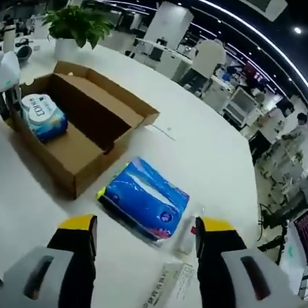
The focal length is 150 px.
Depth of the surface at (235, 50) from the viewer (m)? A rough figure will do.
About 3.91 m from the camera.
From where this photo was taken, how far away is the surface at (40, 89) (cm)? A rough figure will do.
Approximately 28 cm.
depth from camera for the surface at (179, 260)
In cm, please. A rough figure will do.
Depth: 24 cm.
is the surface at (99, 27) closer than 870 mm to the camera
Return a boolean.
true
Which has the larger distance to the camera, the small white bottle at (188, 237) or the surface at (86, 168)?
The small white bottle at (188, 237) lies farther out.
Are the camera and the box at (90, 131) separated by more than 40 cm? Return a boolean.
false
